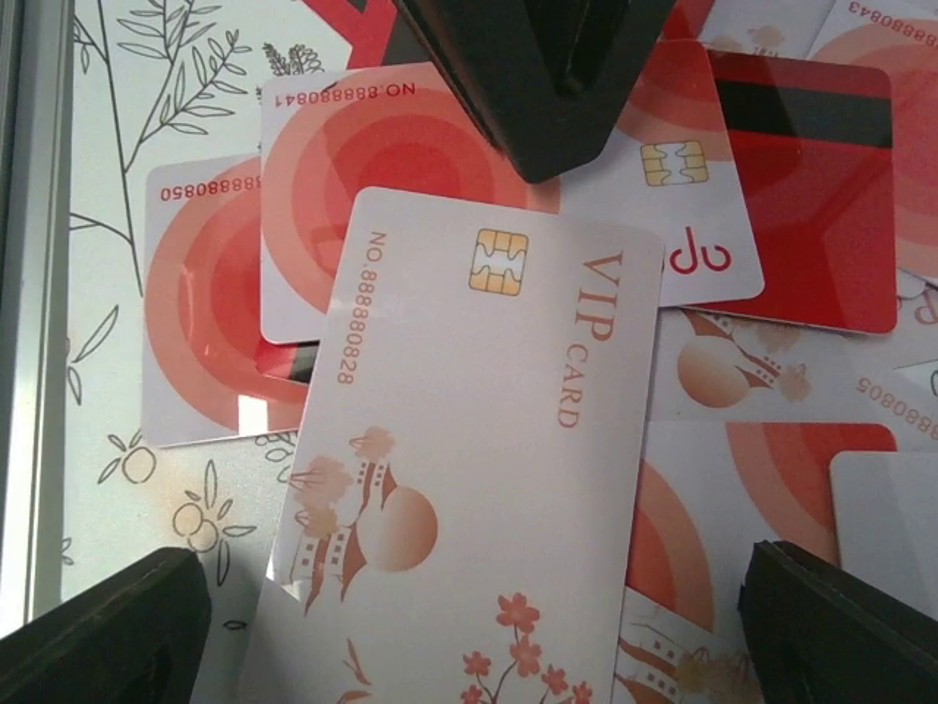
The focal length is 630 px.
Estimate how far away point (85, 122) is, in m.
0.122
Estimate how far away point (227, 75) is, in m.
0.124
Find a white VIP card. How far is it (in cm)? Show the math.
Pixel: (449, 556)
Opposite edges: (299, 442), (634, 490)
Apparent span = √((634 - 299)² + (490 - 442)²) = 338 px
Actual span ≈ 5.4 cm
Depth = focal length · actual span / apparent span = 630 · 5.4 / 338 = 10.1 cm
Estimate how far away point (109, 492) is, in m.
0.103
